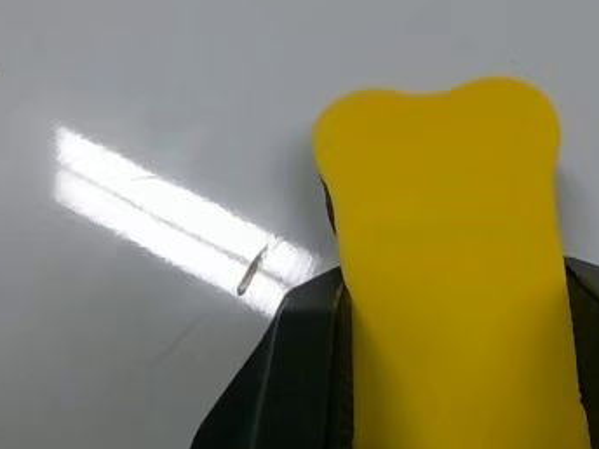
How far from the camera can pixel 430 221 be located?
0.310ft

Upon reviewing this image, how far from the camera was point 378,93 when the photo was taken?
10.5 cm

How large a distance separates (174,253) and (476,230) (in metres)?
0.066

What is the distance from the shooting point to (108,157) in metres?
0.147

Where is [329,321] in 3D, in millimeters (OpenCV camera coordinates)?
(4, 11, 79)

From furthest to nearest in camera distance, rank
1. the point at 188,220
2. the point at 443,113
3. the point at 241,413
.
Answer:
the point at 188,220
the point at 443,113
the point at 241,413

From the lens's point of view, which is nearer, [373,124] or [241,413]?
[241,413]

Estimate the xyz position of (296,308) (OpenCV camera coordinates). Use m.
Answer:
(0.000, 0.010, 0.083)

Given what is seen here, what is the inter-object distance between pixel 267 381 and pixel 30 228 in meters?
0.089

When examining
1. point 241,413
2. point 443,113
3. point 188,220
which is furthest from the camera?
point 188,220

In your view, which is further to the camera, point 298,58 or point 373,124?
point 298,58

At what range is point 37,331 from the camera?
13.6 centimetres

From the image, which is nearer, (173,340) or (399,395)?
(399,395)

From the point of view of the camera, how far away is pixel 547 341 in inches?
3.38

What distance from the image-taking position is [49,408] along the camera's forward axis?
0.131 meters

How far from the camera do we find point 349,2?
152 mm

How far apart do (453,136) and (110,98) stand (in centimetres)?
8.2

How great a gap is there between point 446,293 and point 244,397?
33mm

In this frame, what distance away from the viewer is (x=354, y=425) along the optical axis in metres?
0.085

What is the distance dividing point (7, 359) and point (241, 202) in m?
0.052

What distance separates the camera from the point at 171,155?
145 mm

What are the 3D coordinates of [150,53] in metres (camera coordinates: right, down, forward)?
(-0.032, -0.037, 0.154)
